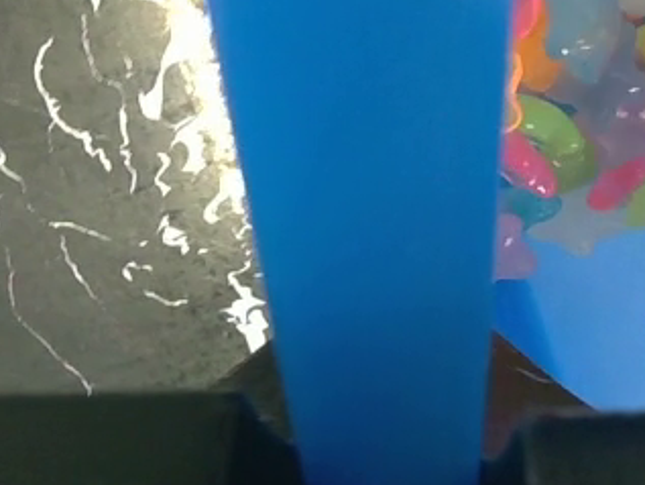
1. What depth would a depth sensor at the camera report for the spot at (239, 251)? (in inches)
From where the picture was taken, the spot at (239, 251) is about 10.0 in away.
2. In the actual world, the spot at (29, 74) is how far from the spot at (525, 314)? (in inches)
Straight-line distance, the spot at (29, 74) to the spot at (525, 314): 5.7 in.
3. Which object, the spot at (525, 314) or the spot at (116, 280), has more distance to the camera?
Between the spot at (525, 314) and the spot at (116, 280), the one lying at greater depth is the spot at (116, 280).
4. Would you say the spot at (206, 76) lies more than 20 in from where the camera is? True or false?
false
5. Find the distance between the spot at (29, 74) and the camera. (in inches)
Seen from the camera, the spot at (29, 74) lies at a depth of 8.5 in.
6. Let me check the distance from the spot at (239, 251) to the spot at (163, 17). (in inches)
distance from the spot at (239, 251) to the spot at (163, 17) is roughly 3.0 in
